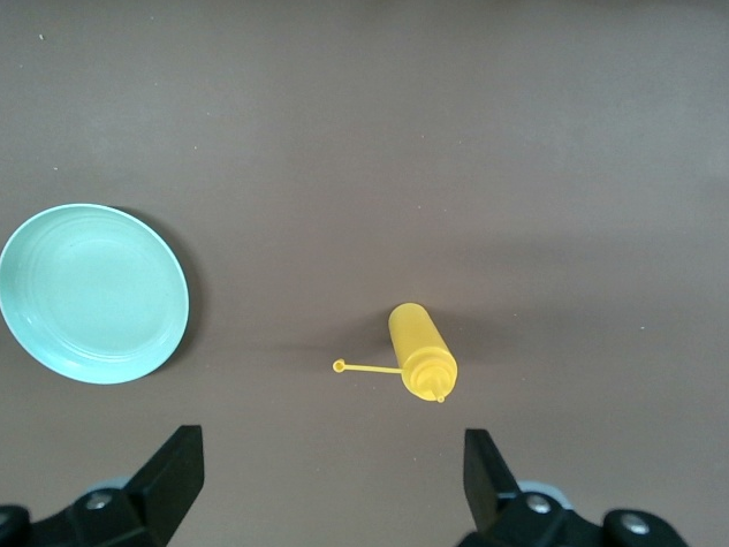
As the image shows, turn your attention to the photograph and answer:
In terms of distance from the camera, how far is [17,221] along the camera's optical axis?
1.563 ft

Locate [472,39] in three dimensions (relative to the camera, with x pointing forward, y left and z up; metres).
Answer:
(0.446, -0.109, 0.236)

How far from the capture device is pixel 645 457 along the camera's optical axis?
0.560 m

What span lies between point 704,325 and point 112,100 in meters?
0.705

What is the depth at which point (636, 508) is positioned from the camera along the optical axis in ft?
1.890

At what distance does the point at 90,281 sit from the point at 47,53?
23.2 cm

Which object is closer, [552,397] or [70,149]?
[70,149]

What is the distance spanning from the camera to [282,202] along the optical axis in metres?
0.478

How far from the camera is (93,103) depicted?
1.482 feet

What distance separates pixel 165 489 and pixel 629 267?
52.5cm

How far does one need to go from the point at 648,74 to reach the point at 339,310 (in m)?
0.411

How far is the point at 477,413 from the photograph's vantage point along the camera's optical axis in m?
0.540

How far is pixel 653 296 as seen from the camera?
1.676 feet

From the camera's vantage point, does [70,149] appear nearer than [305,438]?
Yes

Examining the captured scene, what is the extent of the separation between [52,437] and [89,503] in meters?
0.552

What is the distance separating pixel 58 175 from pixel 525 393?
578mm

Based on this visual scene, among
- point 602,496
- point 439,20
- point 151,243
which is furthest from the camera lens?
point 602,496

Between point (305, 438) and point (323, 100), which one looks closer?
point (323, 100)

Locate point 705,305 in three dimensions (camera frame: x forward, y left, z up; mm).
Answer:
(515, -400, -38)

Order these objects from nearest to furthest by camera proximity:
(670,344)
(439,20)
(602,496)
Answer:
(439,20), (670,344), (602,496)

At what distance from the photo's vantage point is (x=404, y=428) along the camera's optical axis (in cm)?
54.2

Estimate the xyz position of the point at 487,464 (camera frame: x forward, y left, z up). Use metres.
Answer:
(0.122, -0.034, -0.053)

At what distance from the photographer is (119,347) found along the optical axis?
504 millimetres
